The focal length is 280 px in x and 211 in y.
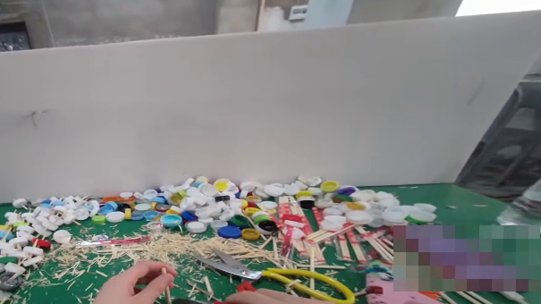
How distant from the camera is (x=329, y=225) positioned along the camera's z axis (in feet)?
1.859

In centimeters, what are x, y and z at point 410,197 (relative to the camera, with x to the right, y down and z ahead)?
(28.4, 14.5, 79.8)

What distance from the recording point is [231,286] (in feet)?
1.183

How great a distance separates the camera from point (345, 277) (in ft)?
1.429

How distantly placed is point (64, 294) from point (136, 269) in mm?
149

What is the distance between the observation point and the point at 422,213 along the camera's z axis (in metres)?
0.663

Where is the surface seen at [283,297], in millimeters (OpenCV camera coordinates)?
(19, 174, 258)

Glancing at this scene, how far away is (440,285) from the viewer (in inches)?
28.77

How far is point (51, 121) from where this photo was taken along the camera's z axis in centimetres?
48.1

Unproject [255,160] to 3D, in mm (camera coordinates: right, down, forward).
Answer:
(-33, 23, 700)

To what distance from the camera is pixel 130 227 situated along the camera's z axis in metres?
0.470

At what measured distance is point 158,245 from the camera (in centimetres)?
42.3

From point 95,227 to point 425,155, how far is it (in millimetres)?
737

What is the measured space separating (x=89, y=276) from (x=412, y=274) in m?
0.745

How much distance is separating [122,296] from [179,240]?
0.233 m

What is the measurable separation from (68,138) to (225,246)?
1.389 ft

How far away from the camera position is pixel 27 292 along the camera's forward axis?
0.252 meters
